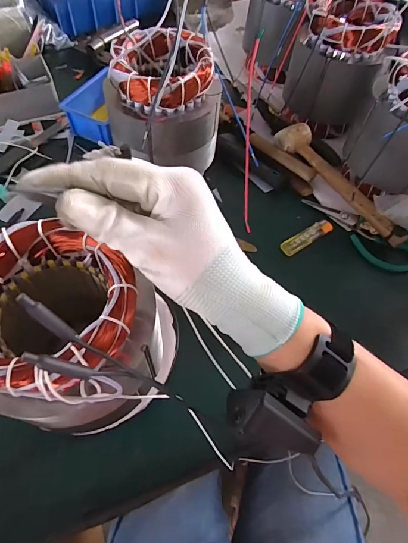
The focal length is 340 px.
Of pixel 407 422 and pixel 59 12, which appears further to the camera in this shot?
pixel 59 12

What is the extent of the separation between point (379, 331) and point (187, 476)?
36.3cm

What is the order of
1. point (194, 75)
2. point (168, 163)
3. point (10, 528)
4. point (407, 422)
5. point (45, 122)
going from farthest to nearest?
point (45, 122) > point (168, 163) > point (194, 75) > point (10, 528) > point (407, 422)

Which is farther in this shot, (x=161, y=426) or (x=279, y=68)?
(x=279, y=68)

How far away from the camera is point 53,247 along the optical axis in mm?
278

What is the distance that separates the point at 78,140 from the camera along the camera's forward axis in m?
0.63

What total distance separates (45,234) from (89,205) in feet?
0.35

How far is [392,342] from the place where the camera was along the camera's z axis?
52.3 cm

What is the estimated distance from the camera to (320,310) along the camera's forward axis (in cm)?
59.8

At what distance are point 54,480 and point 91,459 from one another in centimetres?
3.8

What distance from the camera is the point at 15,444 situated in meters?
0.32

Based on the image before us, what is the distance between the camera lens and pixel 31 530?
316 mm

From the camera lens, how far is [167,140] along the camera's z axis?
0.47 metres

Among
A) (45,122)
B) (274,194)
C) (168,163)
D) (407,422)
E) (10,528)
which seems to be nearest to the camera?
(407,422)

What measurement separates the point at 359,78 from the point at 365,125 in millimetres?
131

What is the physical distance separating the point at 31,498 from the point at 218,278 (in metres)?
0.30

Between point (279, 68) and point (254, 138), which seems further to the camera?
point (279, 68)

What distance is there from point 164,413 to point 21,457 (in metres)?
0.14

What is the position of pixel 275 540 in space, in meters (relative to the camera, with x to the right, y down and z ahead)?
(0.102, 0.387, 0.481)

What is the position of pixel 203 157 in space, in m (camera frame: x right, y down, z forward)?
(-0.001, -0.170, 0.512)

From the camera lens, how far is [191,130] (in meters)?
0.46

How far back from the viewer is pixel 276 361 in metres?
0.23

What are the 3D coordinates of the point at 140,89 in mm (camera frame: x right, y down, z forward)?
(-79, -228, 432)
